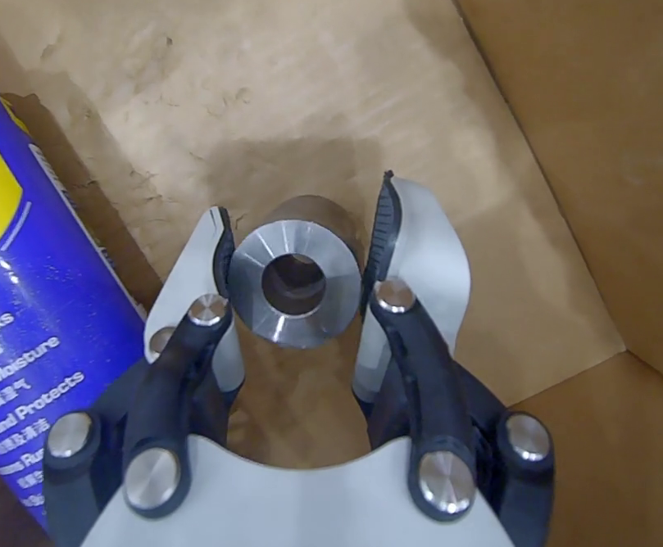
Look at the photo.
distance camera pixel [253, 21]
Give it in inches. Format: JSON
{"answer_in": 5.2}
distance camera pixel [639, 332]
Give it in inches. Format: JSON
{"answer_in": 5.8}
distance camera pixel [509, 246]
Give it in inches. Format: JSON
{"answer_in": 6.2}
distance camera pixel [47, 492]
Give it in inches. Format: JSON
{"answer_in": 2.6}
